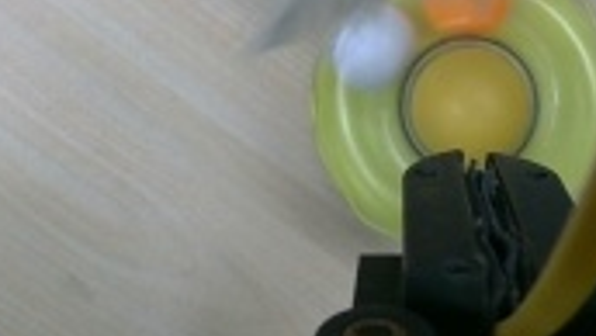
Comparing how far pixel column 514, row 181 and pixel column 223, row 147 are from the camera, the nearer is pixel column 514, row 181.
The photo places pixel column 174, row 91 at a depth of 10.3 inches.
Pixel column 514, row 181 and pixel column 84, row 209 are 7.4 inches apart.
